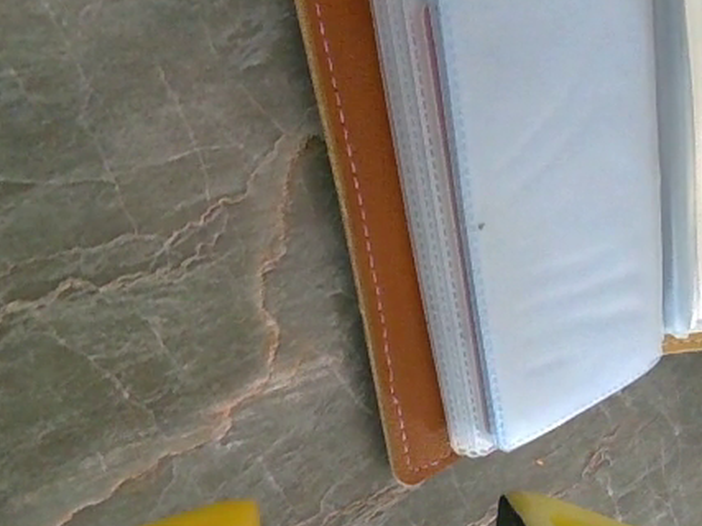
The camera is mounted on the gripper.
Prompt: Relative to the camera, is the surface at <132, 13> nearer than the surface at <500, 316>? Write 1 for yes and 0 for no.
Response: 1

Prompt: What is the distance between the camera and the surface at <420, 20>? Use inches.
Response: 4.3 inches, roughly.

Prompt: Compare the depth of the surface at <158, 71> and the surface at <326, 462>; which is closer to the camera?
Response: The closer one is the surface at <158, 71>.

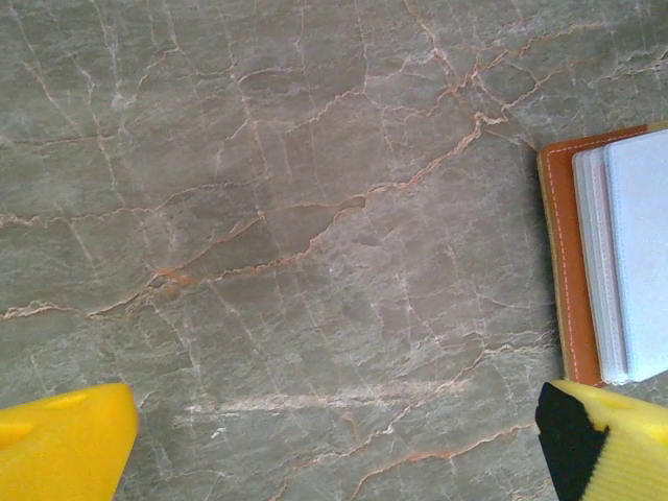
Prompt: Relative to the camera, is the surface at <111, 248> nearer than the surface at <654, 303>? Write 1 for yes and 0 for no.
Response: 1

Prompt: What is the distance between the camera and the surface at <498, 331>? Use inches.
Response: 6.5 inches, roughly.

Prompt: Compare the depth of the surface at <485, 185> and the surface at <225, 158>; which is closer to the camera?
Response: The closer one is the surface at <225, 158>.

